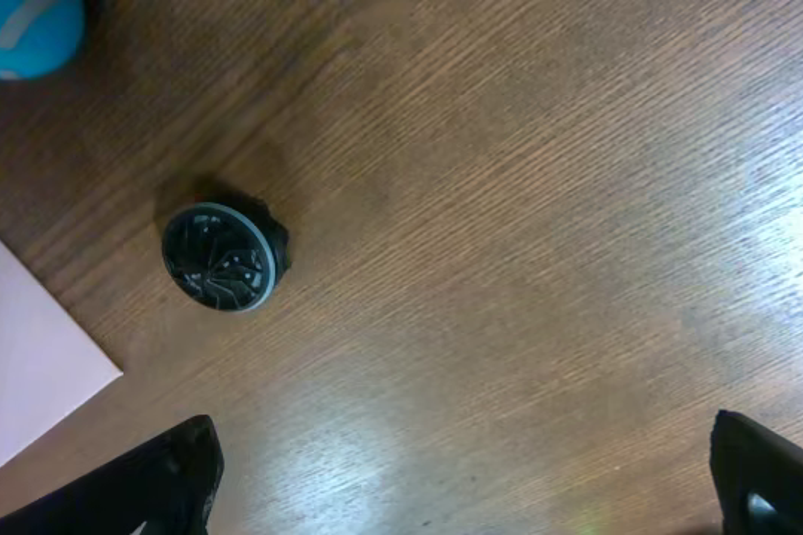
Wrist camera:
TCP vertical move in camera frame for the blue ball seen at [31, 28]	up
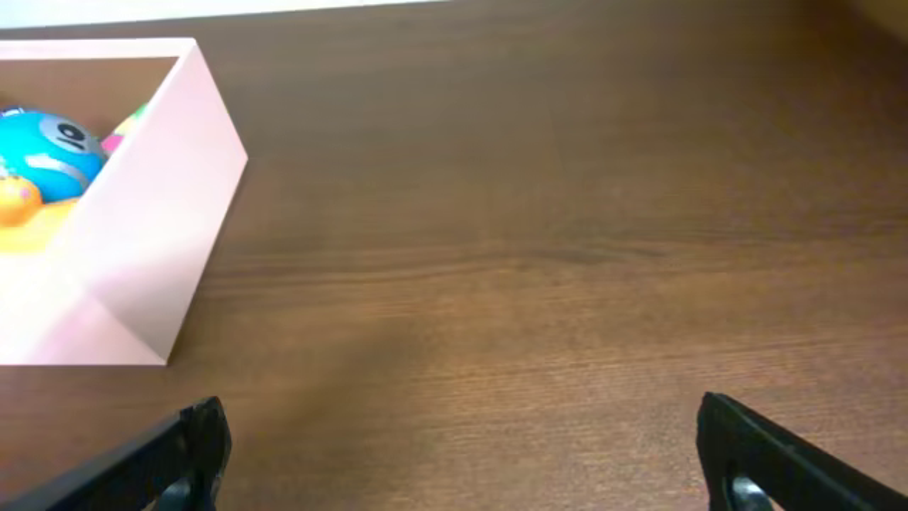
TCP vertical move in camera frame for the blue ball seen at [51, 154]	up
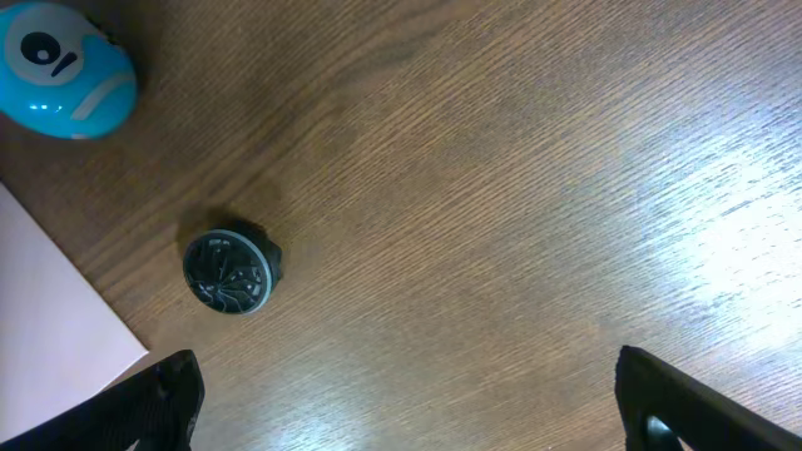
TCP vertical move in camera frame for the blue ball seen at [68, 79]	up
